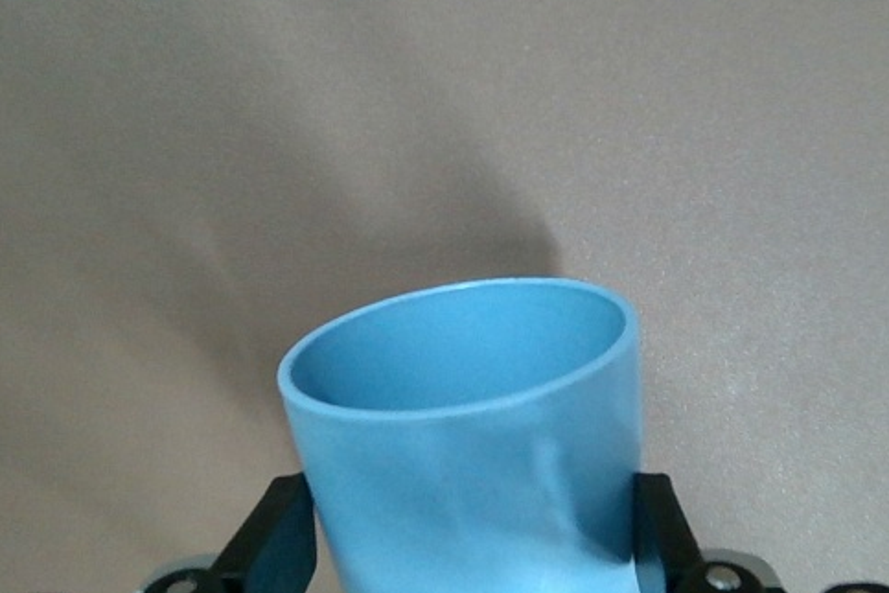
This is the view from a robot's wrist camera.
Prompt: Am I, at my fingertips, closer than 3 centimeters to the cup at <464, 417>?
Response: no

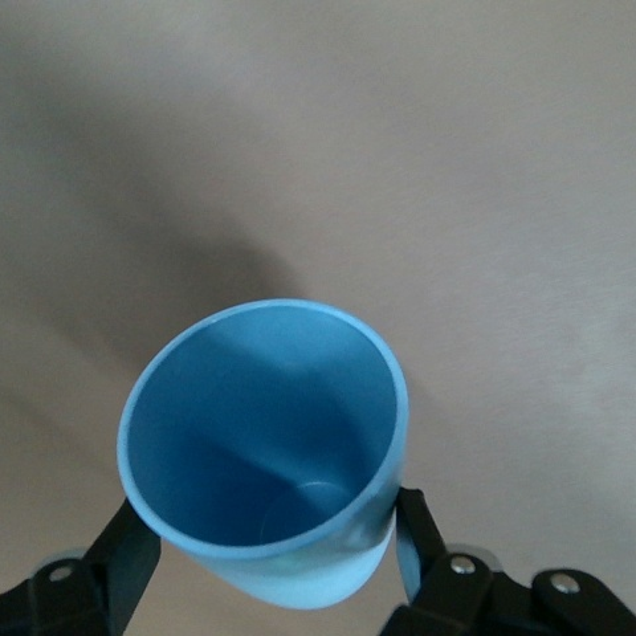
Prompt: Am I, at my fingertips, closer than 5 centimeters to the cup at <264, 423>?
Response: yes

